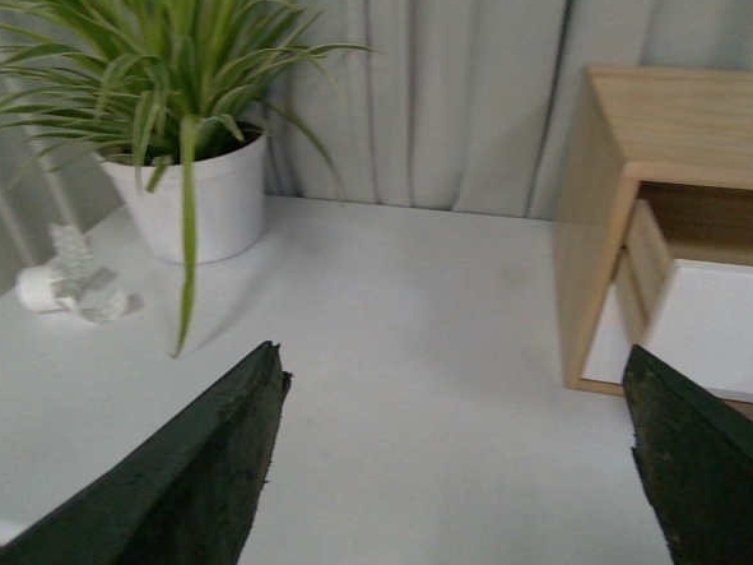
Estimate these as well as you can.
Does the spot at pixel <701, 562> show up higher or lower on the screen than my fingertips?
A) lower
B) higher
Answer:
A)
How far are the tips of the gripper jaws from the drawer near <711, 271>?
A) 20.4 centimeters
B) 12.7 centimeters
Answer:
A)
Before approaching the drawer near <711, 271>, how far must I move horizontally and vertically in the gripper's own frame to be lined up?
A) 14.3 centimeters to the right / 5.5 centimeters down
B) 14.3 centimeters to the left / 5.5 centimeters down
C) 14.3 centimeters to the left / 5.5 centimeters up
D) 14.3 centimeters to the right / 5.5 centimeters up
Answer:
A)
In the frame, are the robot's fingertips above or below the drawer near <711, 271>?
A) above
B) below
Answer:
B)
